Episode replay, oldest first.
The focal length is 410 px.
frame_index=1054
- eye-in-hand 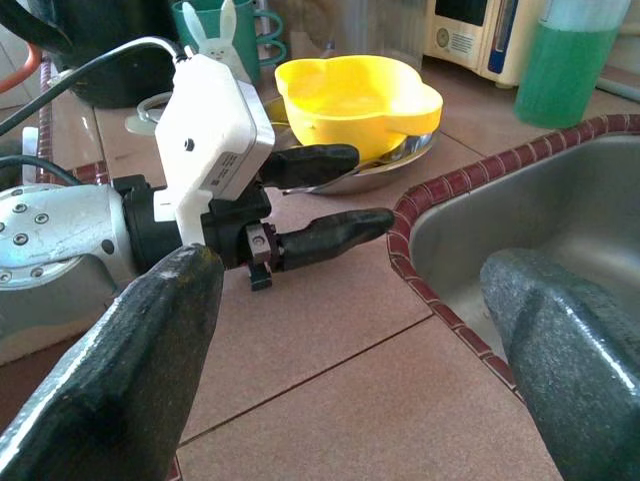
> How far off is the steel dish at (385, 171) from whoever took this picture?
About 28.5 cm.
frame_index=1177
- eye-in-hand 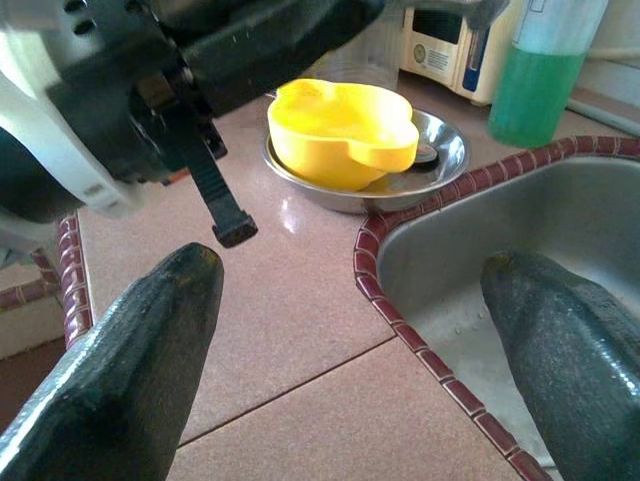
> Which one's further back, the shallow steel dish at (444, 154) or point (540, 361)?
The shallow steel dish at (444, 154).
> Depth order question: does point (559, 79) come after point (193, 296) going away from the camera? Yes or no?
Yes.
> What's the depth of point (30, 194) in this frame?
About 11.6 cm.
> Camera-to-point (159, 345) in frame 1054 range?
About 6.5 cm.
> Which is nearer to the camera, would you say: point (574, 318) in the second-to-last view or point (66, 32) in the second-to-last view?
Point (574, 318) in the second-to-last view.
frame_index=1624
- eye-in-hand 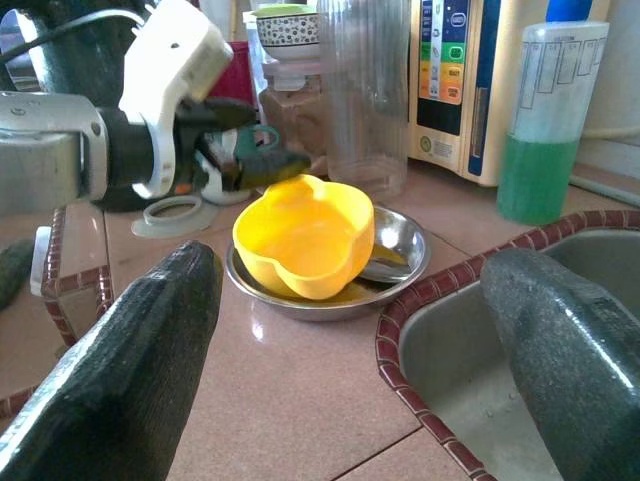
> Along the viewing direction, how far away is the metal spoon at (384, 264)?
About 31.6 cm.
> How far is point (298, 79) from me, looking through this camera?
About 45.8 cm.
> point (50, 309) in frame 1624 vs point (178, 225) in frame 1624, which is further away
Point (178, 225) in frame 1624.
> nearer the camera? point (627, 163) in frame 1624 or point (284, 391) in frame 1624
Point (284, 391) in frame 1624.
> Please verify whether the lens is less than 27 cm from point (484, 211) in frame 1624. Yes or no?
No.
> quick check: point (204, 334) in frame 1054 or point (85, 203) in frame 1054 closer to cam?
Point (204, 334) in frame 1054.
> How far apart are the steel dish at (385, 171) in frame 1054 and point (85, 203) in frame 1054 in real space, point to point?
About 18.7 cm.
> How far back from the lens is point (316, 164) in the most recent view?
About 49.7 cm.
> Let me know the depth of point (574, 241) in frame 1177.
About 42.2 cm.
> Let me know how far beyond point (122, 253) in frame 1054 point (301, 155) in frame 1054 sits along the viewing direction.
About 6.2 cm.
